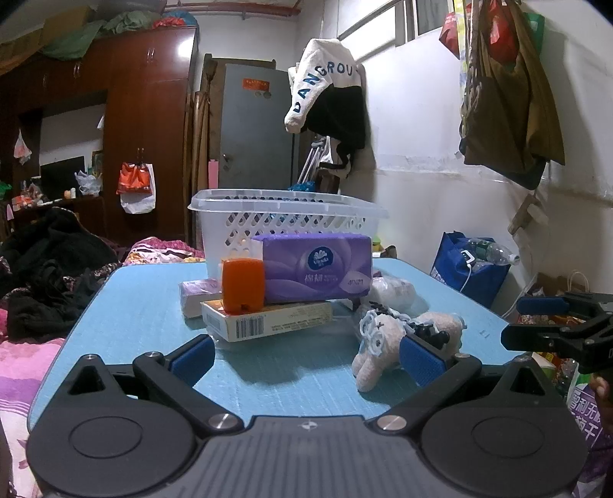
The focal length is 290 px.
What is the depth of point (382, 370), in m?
0.220
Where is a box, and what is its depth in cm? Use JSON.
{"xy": [264, 322], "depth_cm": 25.6}
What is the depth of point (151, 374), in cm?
7.5
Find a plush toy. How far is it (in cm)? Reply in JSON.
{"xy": [387, 337], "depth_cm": 21.2}
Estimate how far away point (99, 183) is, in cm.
204.8
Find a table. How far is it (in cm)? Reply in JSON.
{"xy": [146, 295], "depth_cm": 35.9}
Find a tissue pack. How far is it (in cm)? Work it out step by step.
Position in the image: (316, 268)
Edges: (311, 233), (312, 301)
Size in the image = sqrt((312 - 311)^2 + (301 - 233)^2) = 68 px
Actual size ≈ 6.7 cm
Distance = focal length * actual size / size in the image = 290 * 6.7 / 68 = 28.6 cm
